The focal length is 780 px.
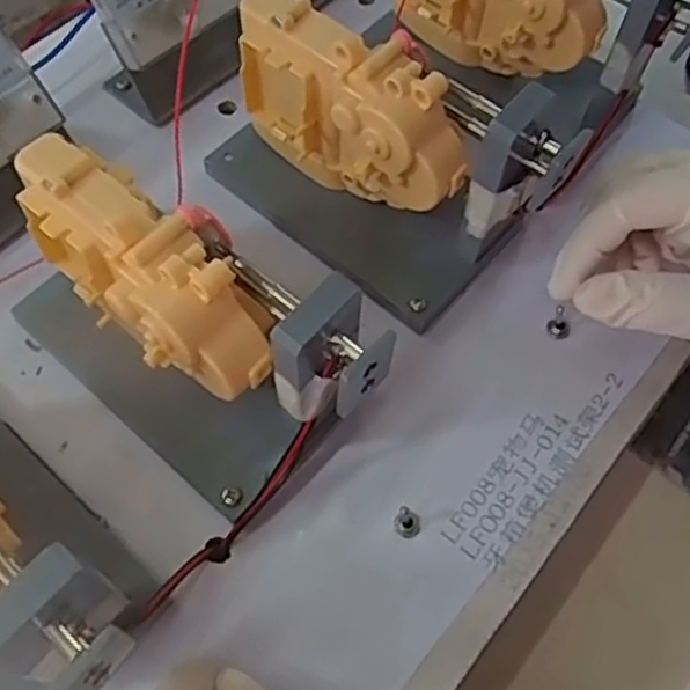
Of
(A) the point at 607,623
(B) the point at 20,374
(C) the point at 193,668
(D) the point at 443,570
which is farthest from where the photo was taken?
(A) the point at 607,623

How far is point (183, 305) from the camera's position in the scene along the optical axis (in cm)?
22.0

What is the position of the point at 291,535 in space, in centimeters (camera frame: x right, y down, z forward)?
(-1.8, 6.4, 27.0)

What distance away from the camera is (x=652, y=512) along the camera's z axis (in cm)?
34.3

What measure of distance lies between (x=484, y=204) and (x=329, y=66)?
0.239 ft

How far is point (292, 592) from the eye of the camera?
0.261 metres

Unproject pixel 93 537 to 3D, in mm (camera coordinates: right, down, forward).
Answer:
(-84, 64, 267)

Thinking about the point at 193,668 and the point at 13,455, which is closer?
the point at 193,668

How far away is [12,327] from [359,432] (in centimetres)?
13.9

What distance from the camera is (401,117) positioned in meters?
0.254

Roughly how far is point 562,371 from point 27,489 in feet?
0.647

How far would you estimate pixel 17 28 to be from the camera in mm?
443

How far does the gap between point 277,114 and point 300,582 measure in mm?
179

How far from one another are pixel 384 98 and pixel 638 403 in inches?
5.76

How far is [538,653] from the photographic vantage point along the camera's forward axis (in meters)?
0.319

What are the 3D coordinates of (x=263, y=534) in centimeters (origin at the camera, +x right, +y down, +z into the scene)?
(-2.8, 6.4, 27.0)

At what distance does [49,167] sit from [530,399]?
0.185 metres

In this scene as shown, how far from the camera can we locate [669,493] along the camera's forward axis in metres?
0.348

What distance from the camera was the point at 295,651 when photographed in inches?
9.95

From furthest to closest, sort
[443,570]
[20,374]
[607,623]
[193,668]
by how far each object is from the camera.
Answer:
[607,623]
[20,374]
[443,570]
[193,668]

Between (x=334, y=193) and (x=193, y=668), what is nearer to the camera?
(x=193, y=668)

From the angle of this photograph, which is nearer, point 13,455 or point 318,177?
point 13,455

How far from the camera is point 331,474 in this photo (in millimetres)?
279
